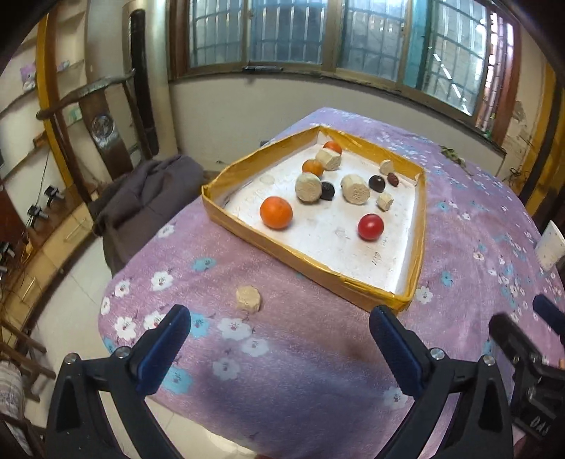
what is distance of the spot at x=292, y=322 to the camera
0.168 metres from the camera.
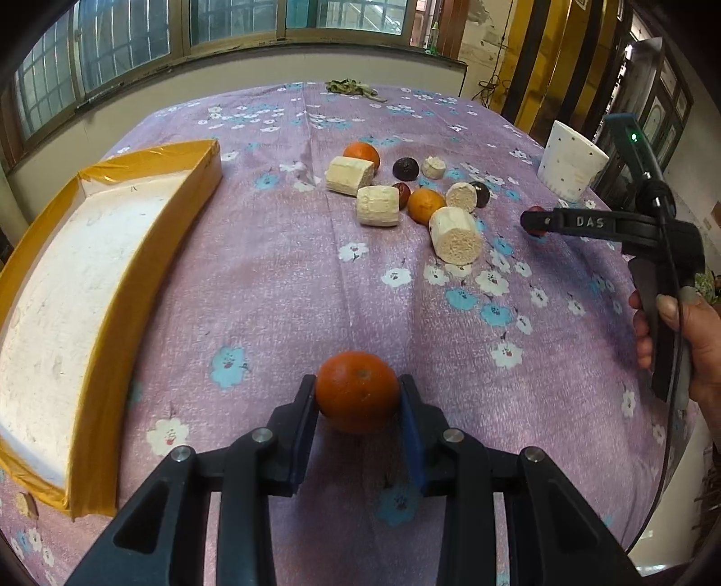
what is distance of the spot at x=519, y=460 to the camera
0.064 metres from the camera.
